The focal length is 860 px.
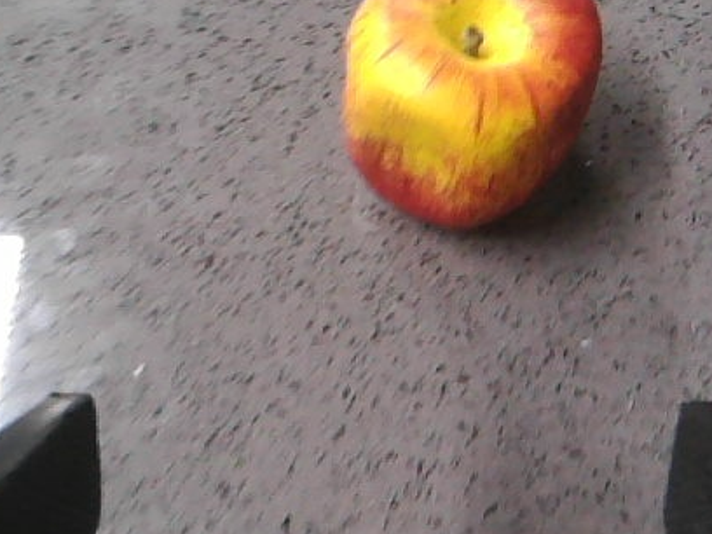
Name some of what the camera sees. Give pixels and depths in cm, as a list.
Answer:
- apple (473, 77): 19.4 cm

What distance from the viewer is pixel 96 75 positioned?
11.26 inches

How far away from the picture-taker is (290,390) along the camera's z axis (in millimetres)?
252

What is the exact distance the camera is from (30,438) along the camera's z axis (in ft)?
0.334

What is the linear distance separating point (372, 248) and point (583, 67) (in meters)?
0.090

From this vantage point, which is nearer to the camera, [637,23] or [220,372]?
[220,372]

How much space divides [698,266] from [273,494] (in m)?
0.143

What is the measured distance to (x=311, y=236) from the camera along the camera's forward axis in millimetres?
265

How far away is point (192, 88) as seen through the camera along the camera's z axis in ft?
0.931

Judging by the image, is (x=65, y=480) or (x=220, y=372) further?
(x=220, y=372)

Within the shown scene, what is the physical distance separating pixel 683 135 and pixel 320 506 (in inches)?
6.36

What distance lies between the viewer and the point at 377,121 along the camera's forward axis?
20.5 centimetres

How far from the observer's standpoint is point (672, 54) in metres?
0.284

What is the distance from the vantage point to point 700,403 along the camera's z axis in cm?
11.3

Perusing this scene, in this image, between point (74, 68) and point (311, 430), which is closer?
point (311, 430)

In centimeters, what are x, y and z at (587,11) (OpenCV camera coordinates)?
(5.4, -6.0, 20.1)

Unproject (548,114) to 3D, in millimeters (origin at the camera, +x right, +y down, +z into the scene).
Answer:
(45, -36, 198)

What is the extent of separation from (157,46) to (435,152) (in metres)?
0.129
